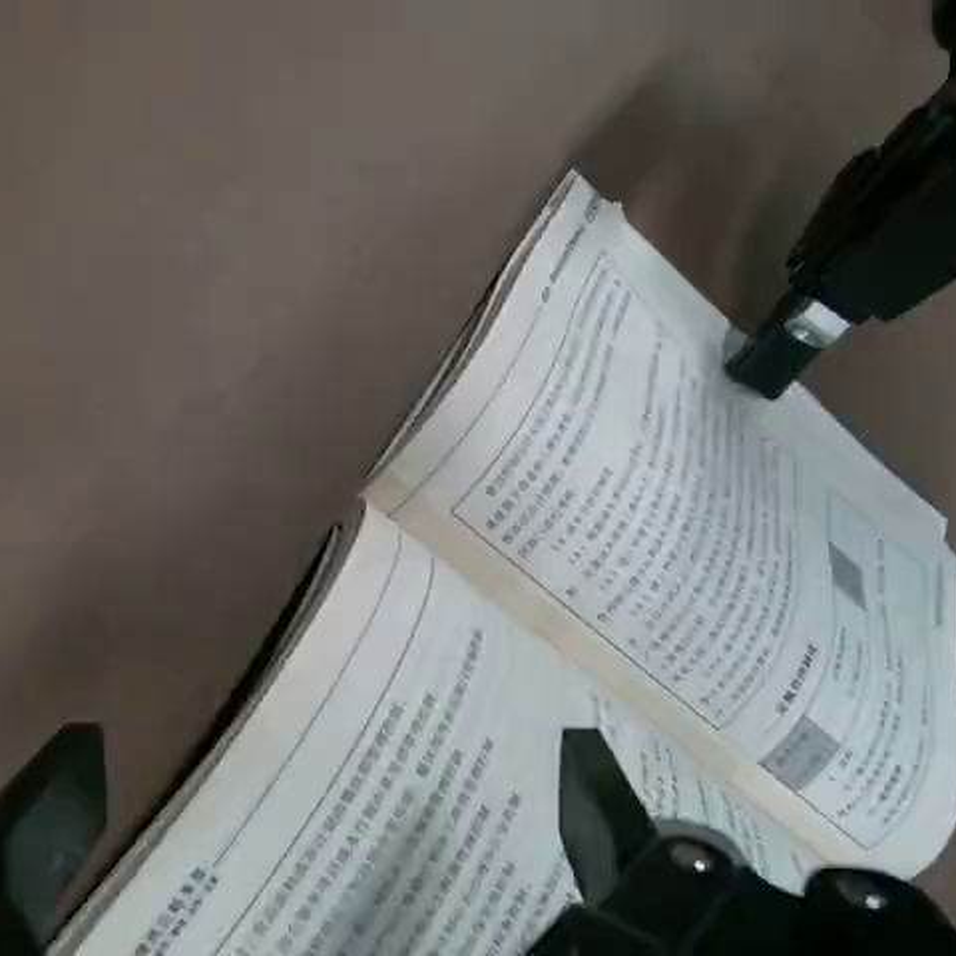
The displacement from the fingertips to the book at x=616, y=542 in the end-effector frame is 8.0 cm right, 2.3 cm up and 8.7 cm forward.
